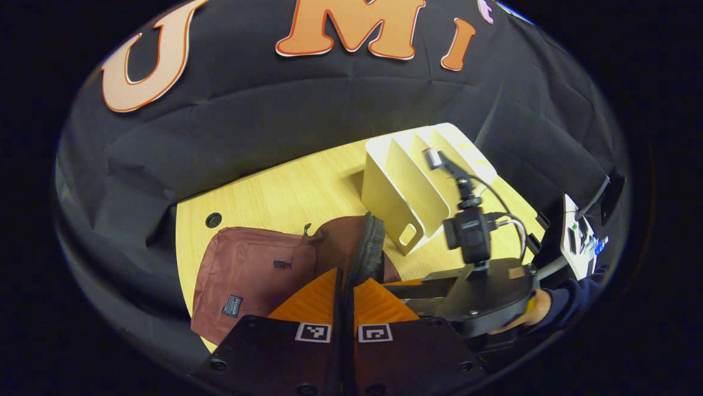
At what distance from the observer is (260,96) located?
1.088ft

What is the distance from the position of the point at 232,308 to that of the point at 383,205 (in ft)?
1.312

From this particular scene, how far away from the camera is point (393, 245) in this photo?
1.460ft

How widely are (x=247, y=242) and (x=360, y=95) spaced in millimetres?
509

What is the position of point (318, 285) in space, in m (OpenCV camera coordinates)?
(-0.021, 0.065, 0.112)

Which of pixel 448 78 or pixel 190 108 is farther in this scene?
pixel 448 78

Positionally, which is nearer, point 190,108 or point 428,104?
point 190,108

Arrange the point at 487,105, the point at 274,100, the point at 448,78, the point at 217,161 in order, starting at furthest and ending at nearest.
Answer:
1. the point at 487,105
2. the point at 448,78
3. the point at 217,161
4. the point at 274,100

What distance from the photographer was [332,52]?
1.020ft

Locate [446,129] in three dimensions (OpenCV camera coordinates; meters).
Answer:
(0.294, -0.237, 0.507)

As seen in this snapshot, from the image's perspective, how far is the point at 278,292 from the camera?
28.8 cm

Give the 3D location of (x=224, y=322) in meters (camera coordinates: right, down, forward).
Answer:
(-0.222, 0.258, 0.219)

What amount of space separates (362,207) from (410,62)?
0.517m

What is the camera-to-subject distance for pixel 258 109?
360 mm

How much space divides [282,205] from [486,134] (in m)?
1.417

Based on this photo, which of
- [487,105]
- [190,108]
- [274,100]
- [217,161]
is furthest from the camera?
[487,105]

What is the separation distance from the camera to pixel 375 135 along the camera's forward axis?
69.7 centimetres

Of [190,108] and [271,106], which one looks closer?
[190,108]

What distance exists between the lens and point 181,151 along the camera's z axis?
31.9cm

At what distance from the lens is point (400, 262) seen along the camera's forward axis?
414 mm

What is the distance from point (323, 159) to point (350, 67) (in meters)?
0.354

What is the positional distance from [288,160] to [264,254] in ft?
1.228

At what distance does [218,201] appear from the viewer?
18.94 inches
